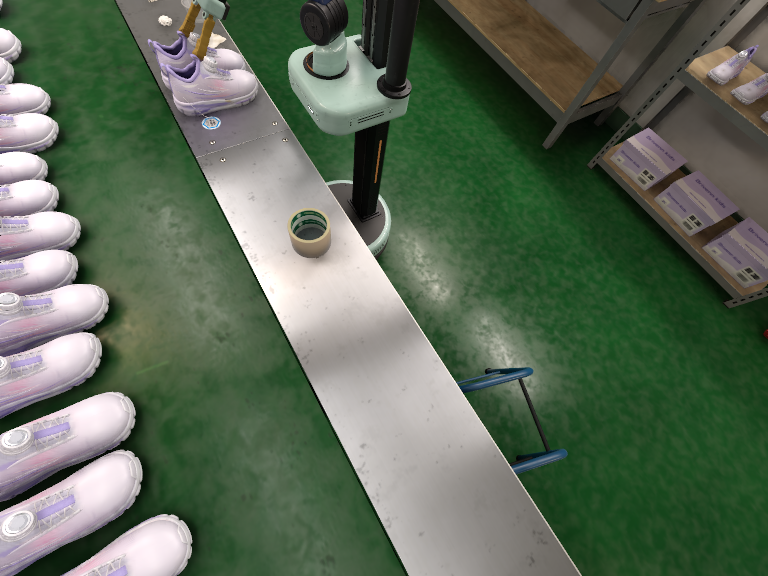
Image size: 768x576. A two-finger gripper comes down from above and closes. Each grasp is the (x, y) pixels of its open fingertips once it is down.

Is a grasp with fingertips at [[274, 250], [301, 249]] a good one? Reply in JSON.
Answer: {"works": false, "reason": "finger_hits_object"}

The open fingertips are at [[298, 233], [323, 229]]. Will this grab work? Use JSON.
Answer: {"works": false, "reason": "too_narrow"}

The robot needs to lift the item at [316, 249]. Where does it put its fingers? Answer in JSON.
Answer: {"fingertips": [[290, 243], [331, 239]]}

